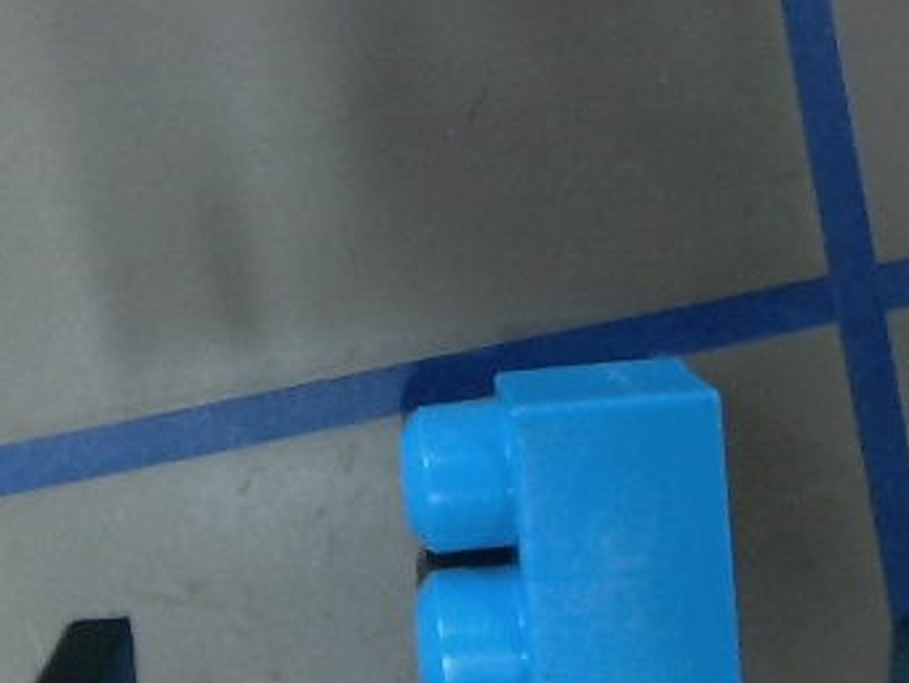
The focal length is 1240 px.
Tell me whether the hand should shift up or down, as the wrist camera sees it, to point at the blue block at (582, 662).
Down
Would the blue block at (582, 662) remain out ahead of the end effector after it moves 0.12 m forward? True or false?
False
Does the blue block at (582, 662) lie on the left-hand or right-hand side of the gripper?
Right
